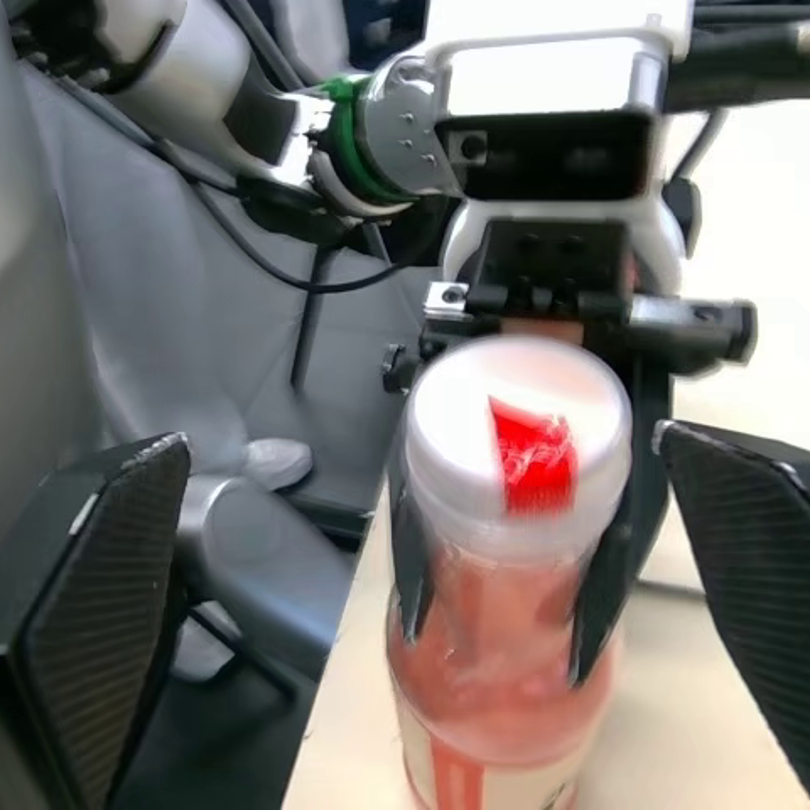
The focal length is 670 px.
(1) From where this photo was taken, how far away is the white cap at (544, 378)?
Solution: 11.3 cm
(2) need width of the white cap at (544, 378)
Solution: 3.5 cm
